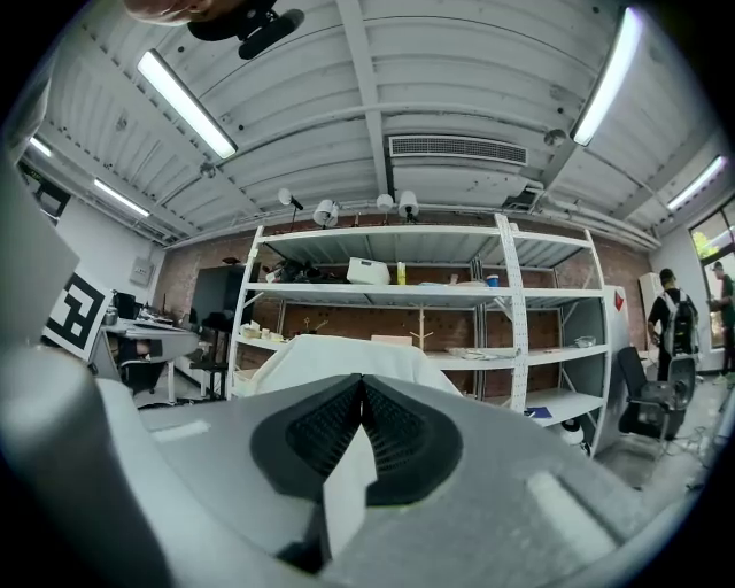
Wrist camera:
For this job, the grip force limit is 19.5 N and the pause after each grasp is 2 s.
Check whether point (484,175) lies at a greater depth than point (239,206).
nope

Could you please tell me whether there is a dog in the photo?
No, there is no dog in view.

Point (319,223) — depth? Use a full sentence.
In this image, the depth of point (319,223) is roughly 4.7 ft.

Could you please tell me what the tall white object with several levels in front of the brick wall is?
A shelving unit

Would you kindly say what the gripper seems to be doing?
Holding a thin white piece

Estimate the distance that separates point (239,206) and the garment at (334,360). Use a full sentence.
Between point (239,206) and the garment at (334,360), the distance is 9.4 ft.

How far from the camera would you say the garment at (334,360) is? Use a full sentence.
Relative to the camera, the garment at (334,360) sits at a depth of 1.0 ft.

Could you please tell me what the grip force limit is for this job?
19.5 N

